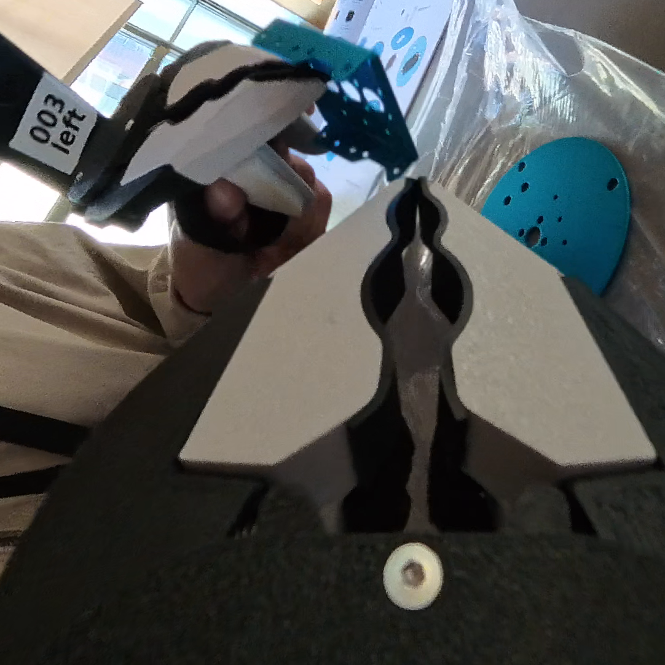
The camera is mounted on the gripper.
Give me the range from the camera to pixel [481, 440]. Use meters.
0.07 meters.

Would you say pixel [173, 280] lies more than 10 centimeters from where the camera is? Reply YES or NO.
YES.

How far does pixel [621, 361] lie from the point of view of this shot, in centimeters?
7 centimeters.

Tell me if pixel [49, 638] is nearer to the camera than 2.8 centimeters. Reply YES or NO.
NO.

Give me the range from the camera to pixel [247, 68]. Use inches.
7 inches.

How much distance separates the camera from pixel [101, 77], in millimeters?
3051 millimeters.

